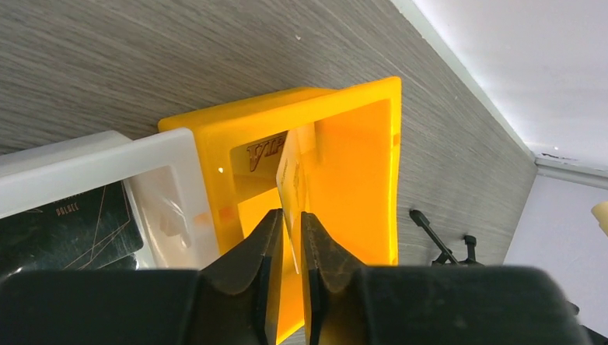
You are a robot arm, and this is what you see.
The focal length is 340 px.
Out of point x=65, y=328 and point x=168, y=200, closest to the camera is point x=65, y=328.
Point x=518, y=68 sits 36.7 centimeters from the camera.
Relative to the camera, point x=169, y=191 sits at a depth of 12.0 centimeters.
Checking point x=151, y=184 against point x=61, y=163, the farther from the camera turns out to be point x=151, y=184.
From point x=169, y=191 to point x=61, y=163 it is 3.6 centimeters.
